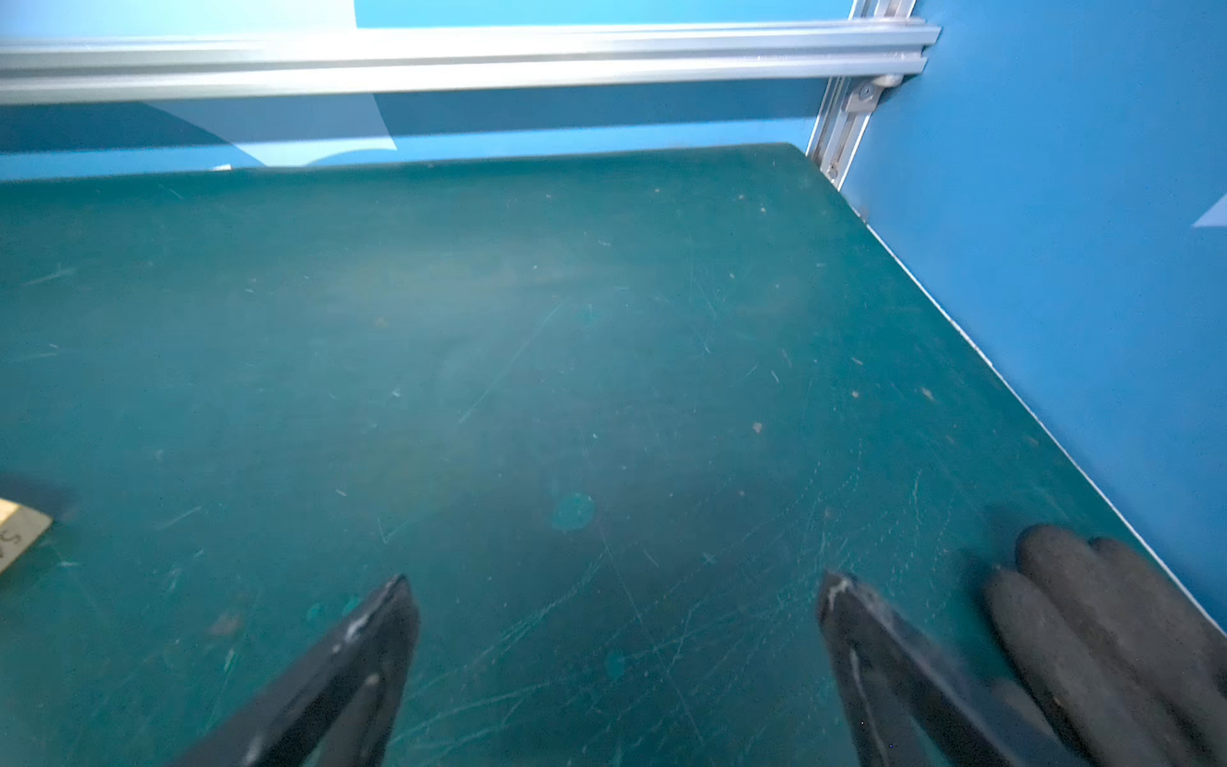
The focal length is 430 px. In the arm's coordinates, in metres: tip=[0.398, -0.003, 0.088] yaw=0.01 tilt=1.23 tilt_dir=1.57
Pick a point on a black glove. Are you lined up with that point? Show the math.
Black glove: pixel (1115, 631)
Spot straight below the gripper: (617, 694)
Gap right in the picture ≈ 0.165 m
Gap up in the picture ≈ 0.014 m
Picture right, in the arm's axes = (cos(yaw), sin(yaw)) = (cos(0.01), sin(0.01)) = (1.000, 0.010)
Picture up, in the arm's axes = (-sin(yaw), cos(yaw)) = (-0.010, 1.000)
Move = gap right · picture right + gap up · picture up = 0.165 · (1.000, 0.010) + 0.014 · (-0.010, 1.000) = (0.165, 0.016) m
Target = tip + move = (0.398, -0.003) + (0.165, 0.016) = (0.563, 0.013) m
Length of the move = √(0.165² + 0.016²) = 0.166 m
Lined up (within 0.02 m)? 0.166 ≥ 0.02, so no
